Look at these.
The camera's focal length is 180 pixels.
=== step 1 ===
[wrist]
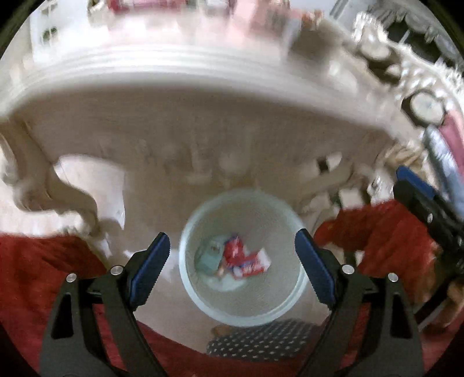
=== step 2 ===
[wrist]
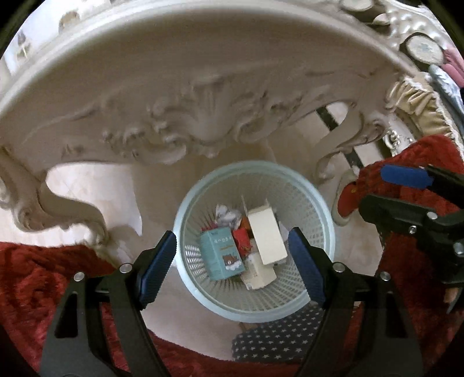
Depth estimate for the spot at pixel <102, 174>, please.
about 50.5cm
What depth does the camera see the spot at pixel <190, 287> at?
about 20.8cm
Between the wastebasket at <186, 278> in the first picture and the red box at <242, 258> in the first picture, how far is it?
about 22.3cm
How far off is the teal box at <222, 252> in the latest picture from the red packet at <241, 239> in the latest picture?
about 5.1cm
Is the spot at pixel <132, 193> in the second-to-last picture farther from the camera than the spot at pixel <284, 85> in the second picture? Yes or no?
yes
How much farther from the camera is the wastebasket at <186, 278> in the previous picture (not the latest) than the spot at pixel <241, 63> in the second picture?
12.1cm
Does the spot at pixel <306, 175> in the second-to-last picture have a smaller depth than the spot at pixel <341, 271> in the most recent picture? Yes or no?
no
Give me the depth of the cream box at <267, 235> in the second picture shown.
about 30.3cm
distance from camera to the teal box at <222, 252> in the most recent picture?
about 28.2cm
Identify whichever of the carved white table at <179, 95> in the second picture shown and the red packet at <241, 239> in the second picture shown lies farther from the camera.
the red packet
